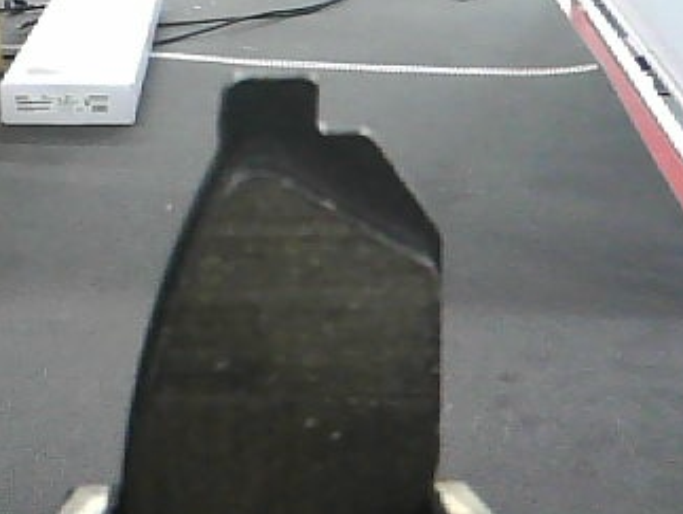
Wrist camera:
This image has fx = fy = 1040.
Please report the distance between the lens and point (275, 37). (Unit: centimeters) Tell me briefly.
Looking through the camera, point (275, 37) is about 146.3cm away.
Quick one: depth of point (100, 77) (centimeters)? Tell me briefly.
From the viewpoint of this photo, point (100, 77) is 110.3cm away.
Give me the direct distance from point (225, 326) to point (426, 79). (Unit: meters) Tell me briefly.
In the real scene, point (225, 326) and point (426, 79) are separated by 1.207m, point to point.
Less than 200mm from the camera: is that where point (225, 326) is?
Yes
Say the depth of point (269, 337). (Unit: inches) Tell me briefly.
The camera sees point (269, 337) at a depth of 4.5in.
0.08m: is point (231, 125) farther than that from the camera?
Yes
